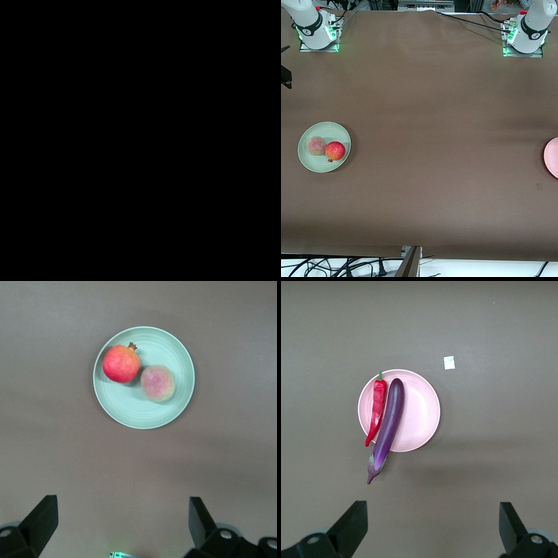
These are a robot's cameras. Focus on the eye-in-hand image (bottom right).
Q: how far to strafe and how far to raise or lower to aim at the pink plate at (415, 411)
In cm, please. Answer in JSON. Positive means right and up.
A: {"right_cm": -7.1, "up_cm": 5.3}
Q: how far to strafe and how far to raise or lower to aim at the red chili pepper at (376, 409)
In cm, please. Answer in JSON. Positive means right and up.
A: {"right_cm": -16.0, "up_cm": 6.0}
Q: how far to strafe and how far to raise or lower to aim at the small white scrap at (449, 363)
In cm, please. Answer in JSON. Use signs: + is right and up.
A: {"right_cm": 1.2, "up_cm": 17.0}
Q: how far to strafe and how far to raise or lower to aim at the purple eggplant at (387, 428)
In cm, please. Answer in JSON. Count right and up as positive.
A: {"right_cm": -12.5, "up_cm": 1.8}
